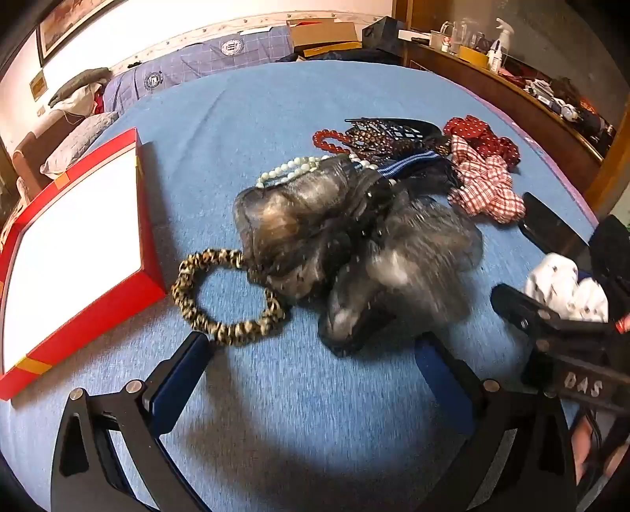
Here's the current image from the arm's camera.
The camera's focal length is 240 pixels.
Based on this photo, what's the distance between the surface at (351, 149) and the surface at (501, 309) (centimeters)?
Measured point to point, the surface at (351, 149) and the surface at (501, 309) are 17.4 centimeters apart.

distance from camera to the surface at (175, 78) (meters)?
Seen from the camera, the surface at (175, 78) lies at a depth of 1.036 meters.

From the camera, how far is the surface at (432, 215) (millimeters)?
The surface at (432, 215) lies at roughly 83 millimeters from the camera.

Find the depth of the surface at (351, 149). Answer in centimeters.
The estimated depth of the surface at (351, 149) from the camera is 19.8 centimeters.

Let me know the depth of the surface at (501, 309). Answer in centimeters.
The distance from the camera to the surface at (501, 309) is 10.7 centimeters.

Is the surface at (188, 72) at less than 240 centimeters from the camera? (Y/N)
Y

